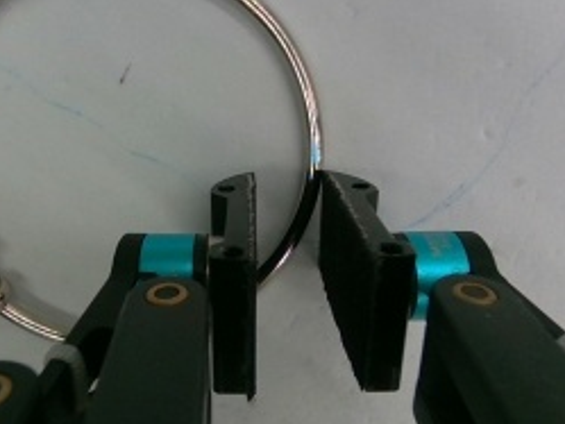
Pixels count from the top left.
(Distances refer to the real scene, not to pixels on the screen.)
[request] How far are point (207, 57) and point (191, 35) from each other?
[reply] 0.2 in
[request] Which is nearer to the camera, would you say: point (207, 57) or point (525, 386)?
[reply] point (525, 386)
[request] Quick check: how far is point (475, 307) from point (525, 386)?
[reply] 0.5 in
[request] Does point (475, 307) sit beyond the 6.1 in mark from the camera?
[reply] no
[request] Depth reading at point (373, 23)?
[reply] 4.0 in
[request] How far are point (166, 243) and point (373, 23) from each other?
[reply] 2.4 in
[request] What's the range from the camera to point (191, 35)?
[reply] 3.9 in
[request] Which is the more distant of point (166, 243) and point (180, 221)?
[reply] point (180, 221)
